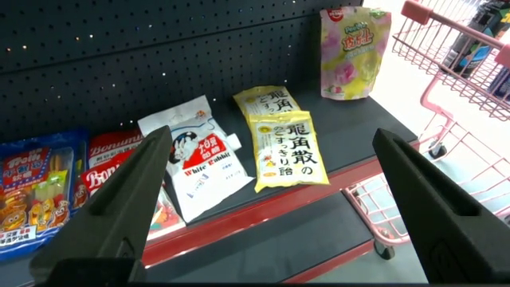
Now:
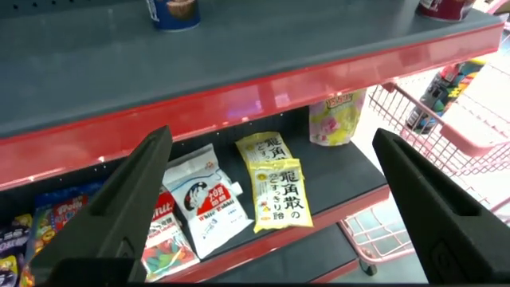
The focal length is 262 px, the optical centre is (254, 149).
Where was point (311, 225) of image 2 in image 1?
[327, 182]
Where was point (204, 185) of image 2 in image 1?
[193, 135]
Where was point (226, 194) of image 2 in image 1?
[220, 145]
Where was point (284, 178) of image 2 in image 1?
[291, 131]
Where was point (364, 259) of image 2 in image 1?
[381, 239]
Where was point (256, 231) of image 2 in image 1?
[257, 190]
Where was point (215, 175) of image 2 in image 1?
[207, 125]
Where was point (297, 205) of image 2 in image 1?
[309, 159]
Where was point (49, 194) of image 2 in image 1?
[0, 146]
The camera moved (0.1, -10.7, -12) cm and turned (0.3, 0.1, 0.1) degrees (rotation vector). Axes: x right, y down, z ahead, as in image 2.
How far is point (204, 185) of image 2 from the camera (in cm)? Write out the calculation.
Match in image 1: (193, 135)
Lens distortion: small
With the camera's turn undone = (193, 135) rotated by (-0.3, -0.1, -0.1) degrees = (193, 136)
Shift in y = 136 - 185 = -49 px
Pixels from centre = 136 - 149 = -13 px
Depth = (focal length · move down - pixels from centre · move ahead) / shift = (262 · (-10.7) - (-13) · (-12)) / (-49) = (-2803.4 - 156) / (-49) = -2959.4 / (-49) = 60.4 cm
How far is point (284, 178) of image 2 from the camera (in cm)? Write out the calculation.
Match in image 1: (291, 131)
Lens distortion: small
With the camera's turn undone = (291, 131) rotated by (-0.3, -0.1, -0.1) degrees = (290, 132)
Shift in y = 132 - 178 = -46 px
Pixels from centre = 132 - 149 = -17 px
Depth = (focal length · move down - pixels from centre · move ahead) / shift = (262 · (-10.7) - (-17) · (-12)) / (-46) = (-2803.4 - 204) / (-46) = -3007.4 / (-46) = 65.4 cm
